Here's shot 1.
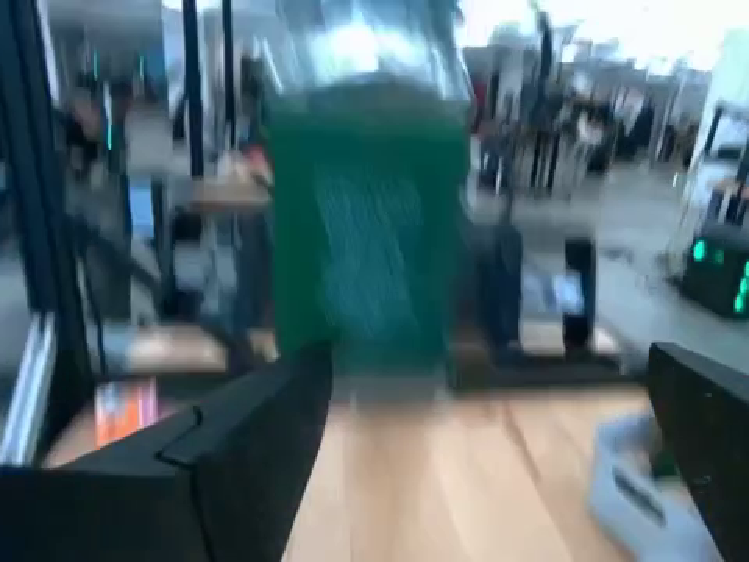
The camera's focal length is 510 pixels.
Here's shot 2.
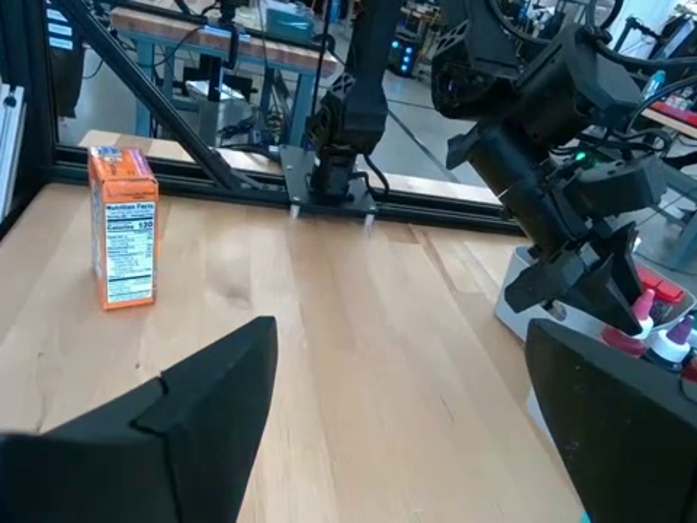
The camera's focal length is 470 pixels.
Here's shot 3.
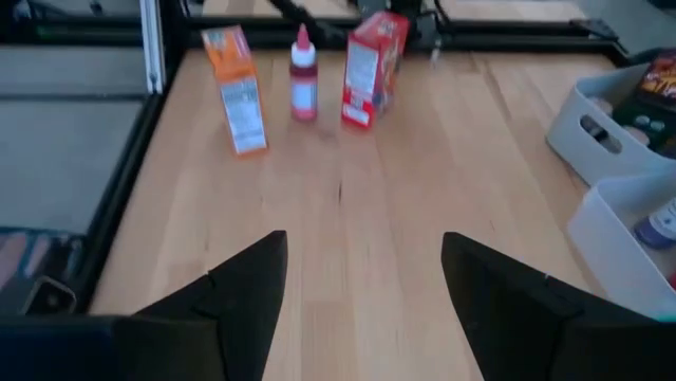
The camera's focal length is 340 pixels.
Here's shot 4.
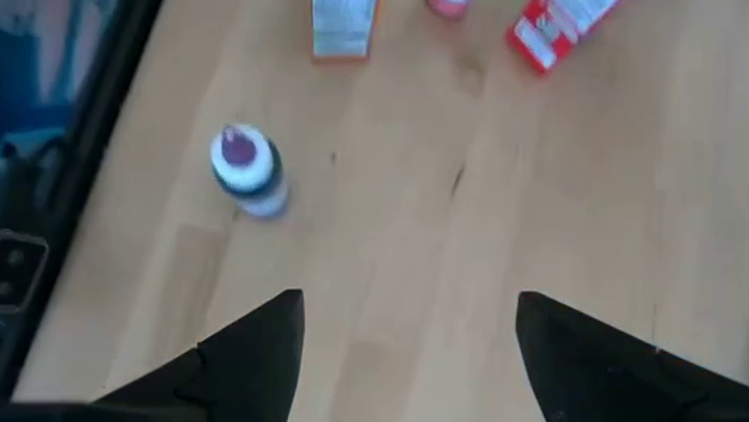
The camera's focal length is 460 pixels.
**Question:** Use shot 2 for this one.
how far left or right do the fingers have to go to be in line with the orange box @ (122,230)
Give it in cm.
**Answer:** left 20.0

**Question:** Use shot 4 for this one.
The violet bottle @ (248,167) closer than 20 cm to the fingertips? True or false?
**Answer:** True.

